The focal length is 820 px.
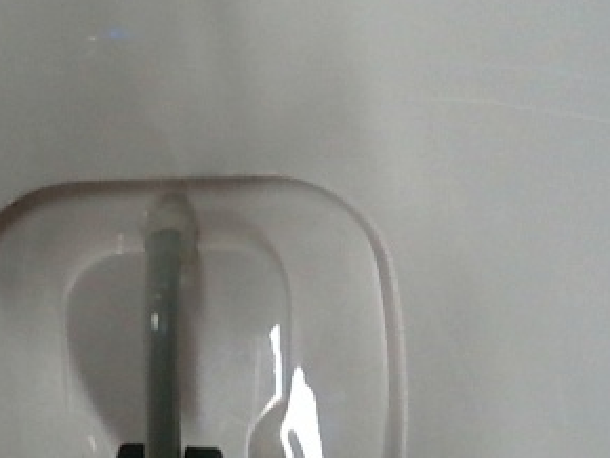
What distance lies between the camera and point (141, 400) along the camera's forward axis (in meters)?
0.168

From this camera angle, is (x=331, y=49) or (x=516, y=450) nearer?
(x=331, y=49)

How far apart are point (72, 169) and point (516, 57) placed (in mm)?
91

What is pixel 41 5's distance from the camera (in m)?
0.148

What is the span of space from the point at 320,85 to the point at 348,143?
13mm

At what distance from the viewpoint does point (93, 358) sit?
0.165 metres

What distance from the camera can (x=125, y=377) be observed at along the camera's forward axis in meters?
0.166

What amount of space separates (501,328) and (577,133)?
0.144ft

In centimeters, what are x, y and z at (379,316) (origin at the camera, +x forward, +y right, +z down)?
(17.7, 1.5, 1.9)

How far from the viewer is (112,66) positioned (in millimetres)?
153

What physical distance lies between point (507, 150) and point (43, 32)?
0.313ft

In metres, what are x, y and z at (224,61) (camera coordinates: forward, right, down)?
(0.155, -0.016, -0.032)

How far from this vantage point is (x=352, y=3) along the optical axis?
0.515ft

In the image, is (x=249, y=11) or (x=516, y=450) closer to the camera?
(x=249, y=11)

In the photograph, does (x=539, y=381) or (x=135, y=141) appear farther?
(x=539, y=381)

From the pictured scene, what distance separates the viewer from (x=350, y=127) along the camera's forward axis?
0.165m

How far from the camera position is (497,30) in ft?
0.538

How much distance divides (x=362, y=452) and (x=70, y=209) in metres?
0.083

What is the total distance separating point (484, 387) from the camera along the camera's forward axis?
0.183m

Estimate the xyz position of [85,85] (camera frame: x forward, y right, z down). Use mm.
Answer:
(153, -42, -28)

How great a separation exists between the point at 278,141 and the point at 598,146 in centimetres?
6.6
